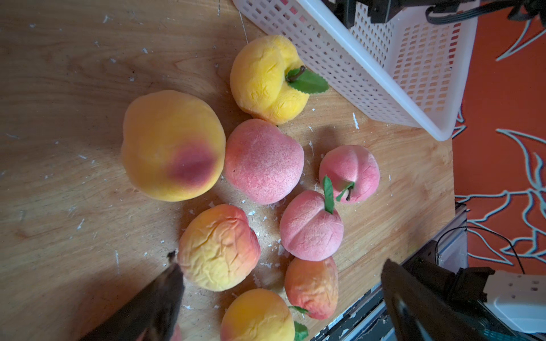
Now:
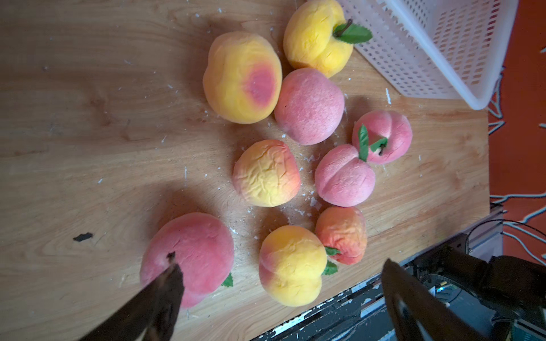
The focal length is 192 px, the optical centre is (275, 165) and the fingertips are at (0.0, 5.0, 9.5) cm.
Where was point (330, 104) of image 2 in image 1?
[286, 167]
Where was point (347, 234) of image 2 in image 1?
[317, 295]
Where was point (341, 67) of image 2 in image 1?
[299, 113]
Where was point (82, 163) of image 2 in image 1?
out of view
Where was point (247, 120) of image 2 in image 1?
[183, 199]
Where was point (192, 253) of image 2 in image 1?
out of view
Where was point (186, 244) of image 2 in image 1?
out of view
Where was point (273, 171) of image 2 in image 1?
[222, 259]
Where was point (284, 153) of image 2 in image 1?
[235, 229]
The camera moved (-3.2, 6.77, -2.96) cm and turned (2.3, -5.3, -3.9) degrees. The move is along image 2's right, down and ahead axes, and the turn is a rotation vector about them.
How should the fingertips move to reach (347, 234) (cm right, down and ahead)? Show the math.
Same point in image 1: (317, 295)
Lens distortion: small
Corrected for the turn = (317, 295) rotated by (-2.3, 5.3, 3.9) degrees = (328, 313)
Disparity in y = 313 - 234 = 79 px
Pixels from centre = 313 - 165 = 148 px
Depth = (focal length · move down - pixels from centre · move ahead) / disparity = (192 · 6.77 - 148 · (-2.96)) / 79 = (1299.84 - (-438.08)) / 79 = 1737.92 / 79 = 22.0 cm
Right of the camera ≈ 8.3 cm
Down from the camera ≈ 7.5 cm
From the fingertips = (right, down, depth) - fingertips = (8.3, 7.5, 22.0) - (0.0, 5.0, 9.5) = (8.3, 2.5, 12.5) cm
Would closing now pinch that exact spot? no
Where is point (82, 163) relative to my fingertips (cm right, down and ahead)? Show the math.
Same point in image 1: out of view, so can't triangulate
Estimated depth ≈ 17.6 cm
Right of the camera ≈ -17.9 cm
Down from the camera ≈ -0.1 cm
From the fingertips = (right, down, depth) - fingertips = (-17.9, -0.1, 17.6) - (0.0, 5.0, 9.5) = (-17.9, -5.1, 8.1) cm
Would closing now pinch that exact spot? no
